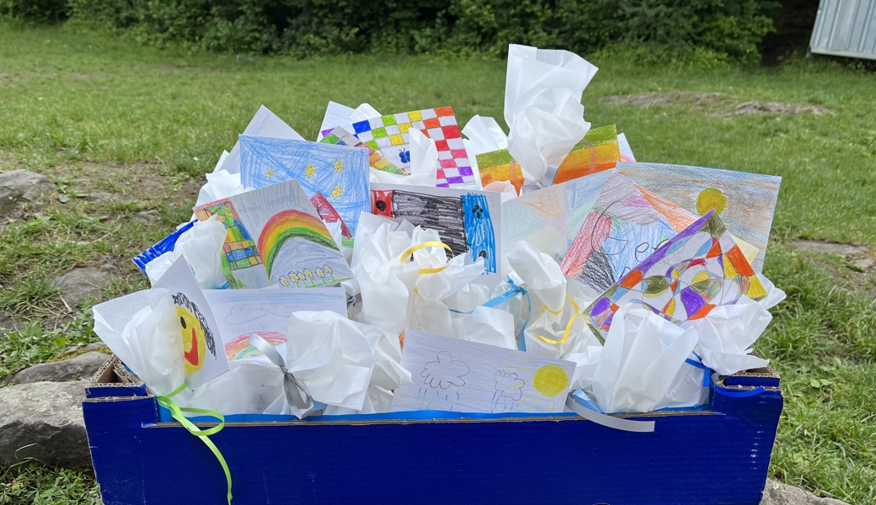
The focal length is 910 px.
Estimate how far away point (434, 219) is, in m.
0.85
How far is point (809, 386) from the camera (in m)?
1.35
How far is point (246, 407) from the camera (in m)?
0.72
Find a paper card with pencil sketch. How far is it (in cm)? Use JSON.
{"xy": [478, 377], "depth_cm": 73.5}
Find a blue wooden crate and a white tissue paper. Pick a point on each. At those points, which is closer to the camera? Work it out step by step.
Blue wooden crate: at (440, 456), depth ~ 71.7 cm
White tissue paper: at (545, 107), depth ~ 100.1 cm
Compare the depths: 71.7 < 100.1
Answer: blue wooden crate
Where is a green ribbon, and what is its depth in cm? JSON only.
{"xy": [196, 430], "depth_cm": 67.7}
